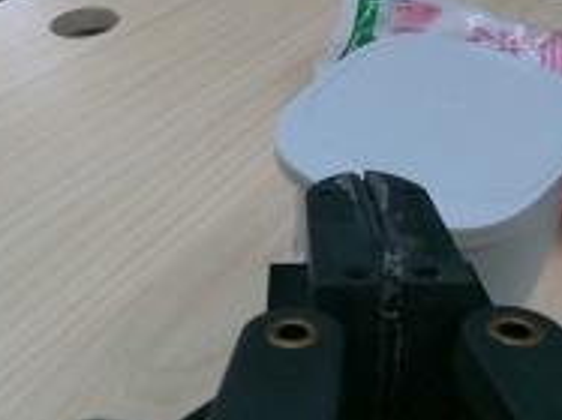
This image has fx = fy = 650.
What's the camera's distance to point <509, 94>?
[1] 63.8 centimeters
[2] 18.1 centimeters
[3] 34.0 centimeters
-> [2] 18.1 centimeters
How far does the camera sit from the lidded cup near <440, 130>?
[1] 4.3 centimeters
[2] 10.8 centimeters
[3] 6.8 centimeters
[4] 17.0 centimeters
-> [4] 17.0 centimeters
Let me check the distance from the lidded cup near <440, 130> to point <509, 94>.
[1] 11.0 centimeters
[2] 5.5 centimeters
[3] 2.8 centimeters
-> [3] 2.8 centimeters
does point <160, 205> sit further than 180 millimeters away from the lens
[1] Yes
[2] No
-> [1] Yes
